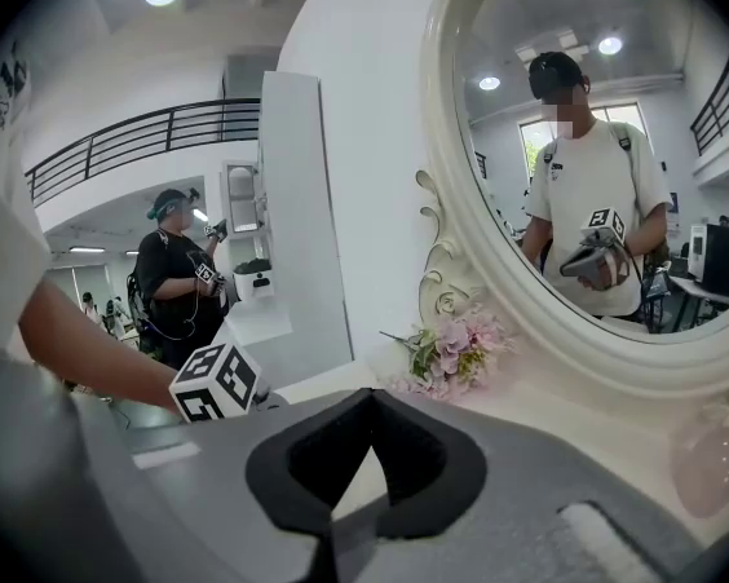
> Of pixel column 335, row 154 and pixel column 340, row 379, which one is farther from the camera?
pixel column 335, row 154
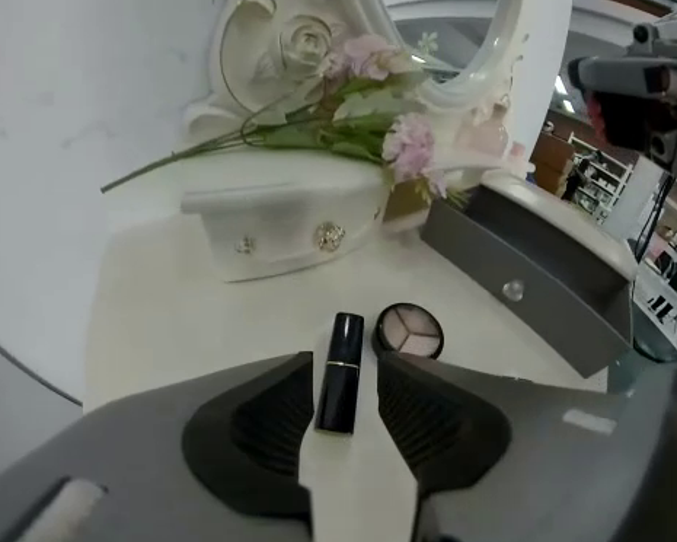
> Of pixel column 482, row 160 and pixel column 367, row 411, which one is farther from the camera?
pixel column 482, row 160
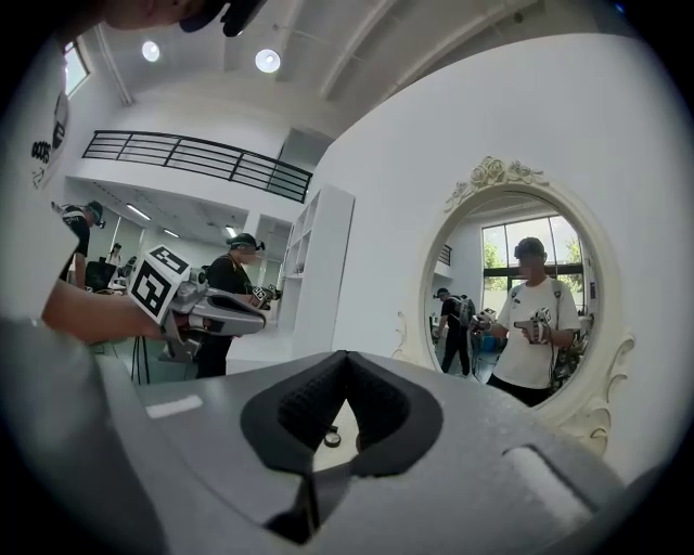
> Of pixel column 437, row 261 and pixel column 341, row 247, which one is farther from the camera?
pixel column 341, row 247
